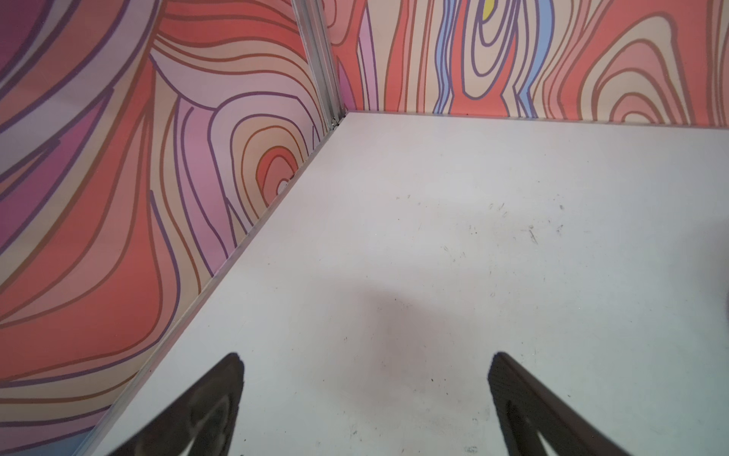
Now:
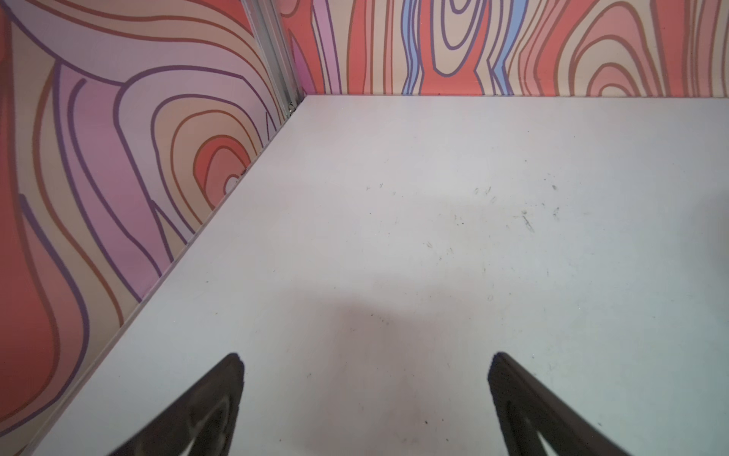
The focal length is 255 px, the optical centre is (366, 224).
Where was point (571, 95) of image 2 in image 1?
[593, 120]
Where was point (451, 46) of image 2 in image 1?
[480, 73]
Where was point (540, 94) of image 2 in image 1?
[563, 117]
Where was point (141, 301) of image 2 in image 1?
[214, 276]
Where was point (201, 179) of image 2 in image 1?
[261, 182]
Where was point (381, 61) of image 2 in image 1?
[416, 84]
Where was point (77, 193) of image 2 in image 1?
[181, 191]
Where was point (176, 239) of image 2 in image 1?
[240, 229]
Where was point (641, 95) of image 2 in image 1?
[665, 122]
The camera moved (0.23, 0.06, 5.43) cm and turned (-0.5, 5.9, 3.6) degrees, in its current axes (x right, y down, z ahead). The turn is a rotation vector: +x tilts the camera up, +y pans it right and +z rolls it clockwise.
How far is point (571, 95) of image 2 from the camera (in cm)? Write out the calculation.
Match in image 1: (593, 120)
Lens distortion: small, but non-square pixels can throw off triangulation
Estimated depth ≈ 35.6 cm
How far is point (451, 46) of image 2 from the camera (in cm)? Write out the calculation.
Match in image 1: (480, 73)
Lens distortion: small, but non-square pixels can throw off triangulation
Estimated depth ≈ 35.7 cm
